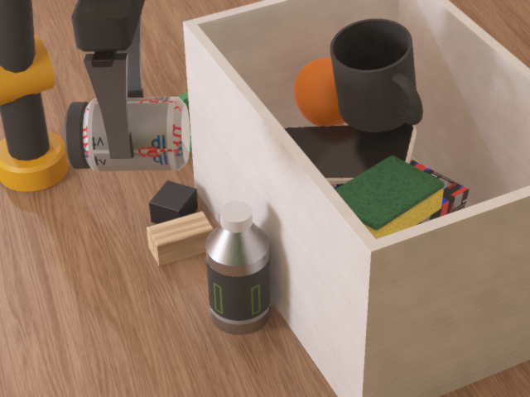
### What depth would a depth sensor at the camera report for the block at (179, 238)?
About 1199 millimetres

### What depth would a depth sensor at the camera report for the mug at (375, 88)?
About 1099 millimetres

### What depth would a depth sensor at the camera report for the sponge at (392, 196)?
About 1057 millimetres

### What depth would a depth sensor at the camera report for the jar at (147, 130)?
About 925 millimetres

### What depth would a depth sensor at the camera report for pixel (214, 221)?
About 1265 millimetres

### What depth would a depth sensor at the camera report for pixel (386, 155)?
About 1152 millimetres

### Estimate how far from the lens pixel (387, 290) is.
About 942 millimetres

